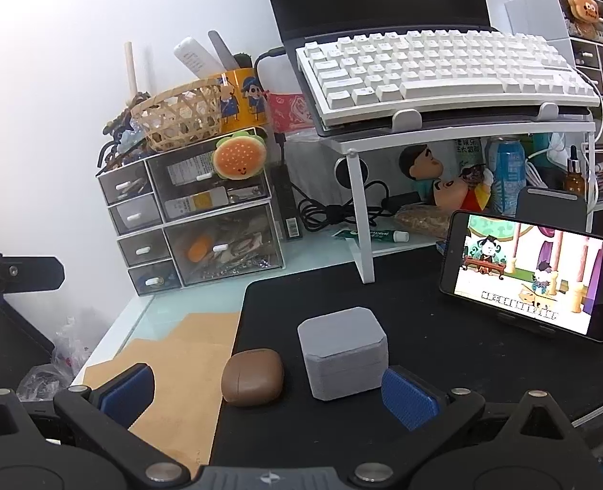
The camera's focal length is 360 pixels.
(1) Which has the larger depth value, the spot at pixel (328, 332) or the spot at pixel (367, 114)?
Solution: the spot at pixel (367, 114)
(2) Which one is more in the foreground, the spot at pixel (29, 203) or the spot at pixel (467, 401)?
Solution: the spot at pixel (467, 401)
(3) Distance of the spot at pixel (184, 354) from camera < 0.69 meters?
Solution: yes
